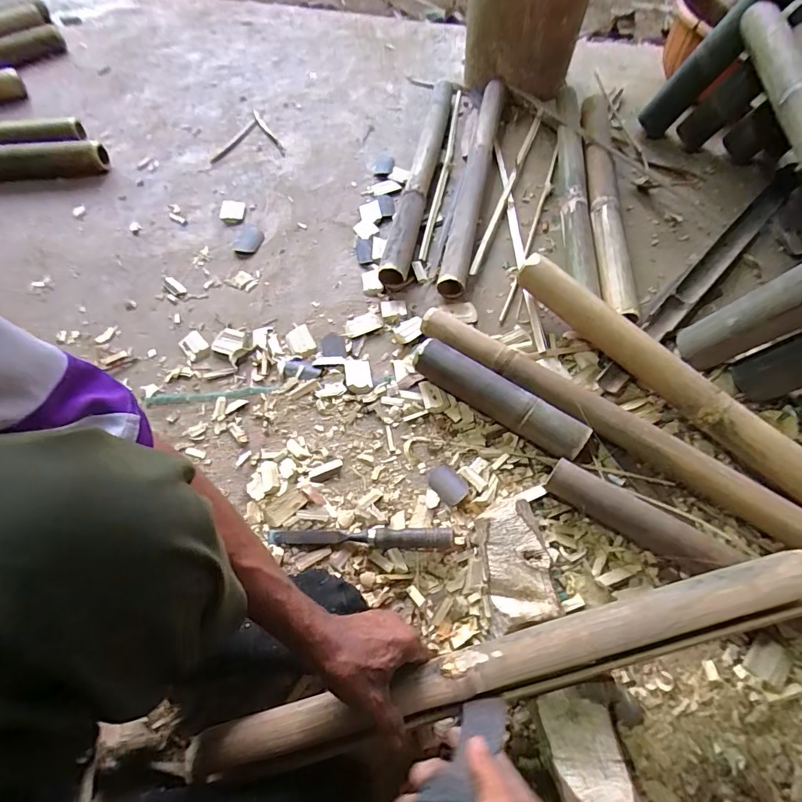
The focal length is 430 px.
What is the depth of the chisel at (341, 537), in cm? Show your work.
Opposite edges: (267, 537), (455, 537)
True size ≈ 24.3 cm
Size in the image = 455 - 267 = 188 px
Distance = focal length × true size / size in the image = 430 × 24.3 / 188 = 55.6 cm
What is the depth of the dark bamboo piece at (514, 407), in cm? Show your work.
Opposite edges: (416, 352), (583, 449)
True size ≈ 28.1 cm
Size in the image = √((583 - 416)² + (449 - 352)²) = 193 px
Distance = focal length × true size / size in the image = 430 × 28.1 / 193 = 62.6 cm
